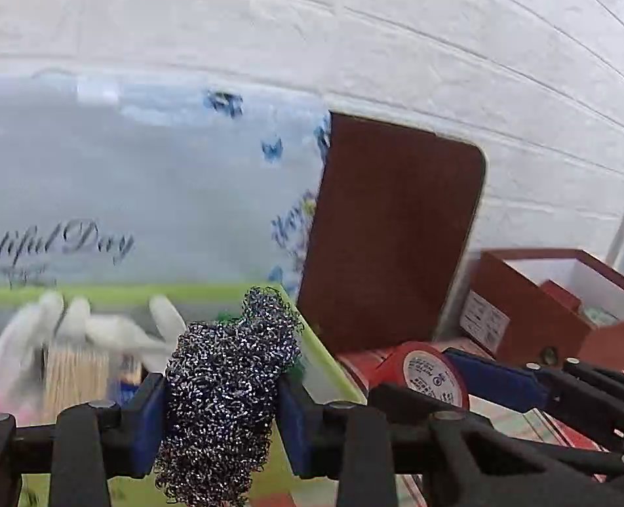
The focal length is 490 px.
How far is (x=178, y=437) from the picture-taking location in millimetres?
133

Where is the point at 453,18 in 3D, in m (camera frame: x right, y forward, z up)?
(0.148, 0.427, 0.228)

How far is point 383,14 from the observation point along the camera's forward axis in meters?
0.39

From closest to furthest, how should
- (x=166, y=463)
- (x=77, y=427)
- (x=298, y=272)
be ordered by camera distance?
(x=77, y=427)
(x=166, y=463)
(x=298, y=272)

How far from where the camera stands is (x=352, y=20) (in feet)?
1.25

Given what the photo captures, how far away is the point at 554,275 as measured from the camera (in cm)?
69.8

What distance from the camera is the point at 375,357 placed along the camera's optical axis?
0.51 m

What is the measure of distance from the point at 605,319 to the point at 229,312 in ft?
1.90

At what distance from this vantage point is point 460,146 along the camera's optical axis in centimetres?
47.1

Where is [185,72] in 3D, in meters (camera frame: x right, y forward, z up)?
(-0.090, 0.338, 0.136)

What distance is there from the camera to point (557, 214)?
2.134ft

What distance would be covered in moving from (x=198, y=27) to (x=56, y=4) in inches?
4.21

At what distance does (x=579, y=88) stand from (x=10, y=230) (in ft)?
2.21

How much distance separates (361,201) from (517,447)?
0.36m

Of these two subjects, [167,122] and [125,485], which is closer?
[125,485]

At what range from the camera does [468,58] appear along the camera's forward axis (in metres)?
0.46

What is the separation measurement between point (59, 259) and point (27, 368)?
0.09 meters

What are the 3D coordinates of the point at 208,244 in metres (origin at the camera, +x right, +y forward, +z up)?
(-0.082, 0.383, 0.007)

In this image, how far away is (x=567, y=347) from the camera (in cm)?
46.6

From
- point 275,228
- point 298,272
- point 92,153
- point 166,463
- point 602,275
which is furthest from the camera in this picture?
point 602,275

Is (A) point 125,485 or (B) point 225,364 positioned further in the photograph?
(A) point 125,485

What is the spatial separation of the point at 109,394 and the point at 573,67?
25.14 inches

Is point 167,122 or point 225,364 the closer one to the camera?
point 225,364
